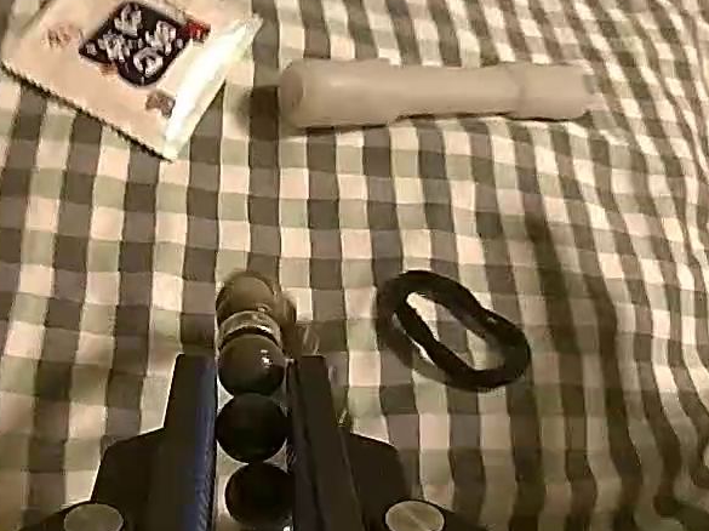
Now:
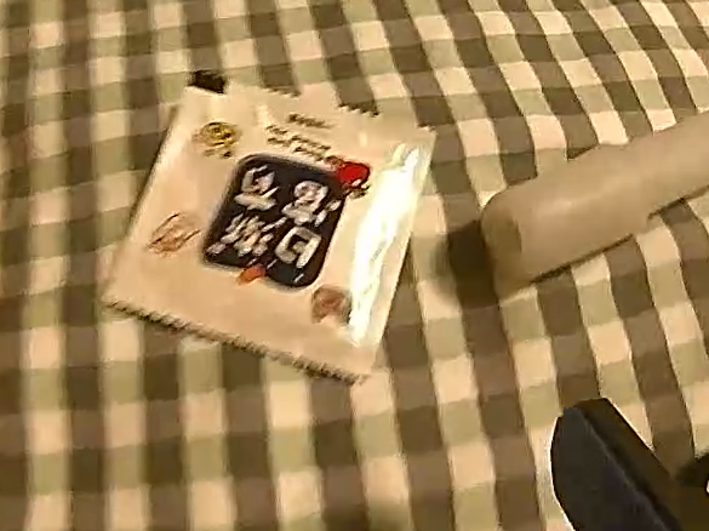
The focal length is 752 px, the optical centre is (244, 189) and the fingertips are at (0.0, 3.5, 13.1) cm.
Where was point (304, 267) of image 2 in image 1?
[148, 75]
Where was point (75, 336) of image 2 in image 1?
out of view
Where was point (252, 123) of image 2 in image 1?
out of view
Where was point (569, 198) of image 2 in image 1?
[343, 81]
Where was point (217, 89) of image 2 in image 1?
out of view
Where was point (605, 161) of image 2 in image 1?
[376, 70]
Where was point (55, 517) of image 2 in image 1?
out of view
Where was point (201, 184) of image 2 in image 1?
[91, 8]
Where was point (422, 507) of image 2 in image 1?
[192, 254]
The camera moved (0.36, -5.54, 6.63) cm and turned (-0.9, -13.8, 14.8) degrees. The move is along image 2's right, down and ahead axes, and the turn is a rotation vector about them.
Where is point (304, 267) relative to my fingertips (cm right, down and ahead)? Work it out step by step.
Same point in image 1: (148, 75)
Lens distortion: small
Without the rotation = (148, 75) rotated by (0.9, 13.8, -14.8) degrees = (301, 69)
Disparity in y = 69 - 267 = -198 px
Pixels from centre = 69 - 189 = -120 px
Depth = (focal length * move down - pixels from centre * move ahead) / disparity = (752 * (-5.54) - (-120) * 6.63) / (-198) = (-4166.08 - (-795.6)) / (-198) = -3370.48 / (-198) = 17.0 cm
Right of the camera = (x - centre x) * depth / focal length = (304 - 244) * 17.0 / 752 = 1.4 cm
Down from the camera = (y - centre y) * depth / focal length = (267 - 189) * 17.0 / 752 = 1.8 cm
Offset = (right, down, depth) - fingertips = (1.4, 1.8, 17.0) - (0.0, 3.5, 13.1) = (1.4, -1.7, 3.9) cm
If I closed now, would that point be between the fingertips? no
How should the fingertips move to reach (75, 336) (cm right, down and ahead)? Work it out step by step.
Same point in image 1: out of view, so can't triangulate
Depth ≈ 17.7 cm
Right of the camera ≈ -4.1 cm
Down from the camera ≈ 3.6 cm
Offset = (right, down, depth) - fingertips = (-4.1, 3.6, 17.7) - (0.0, 3.5, 13.1) = (-4.1, 0.1, 4.6) cm
If I closed now, would that point be between the fingertips? no
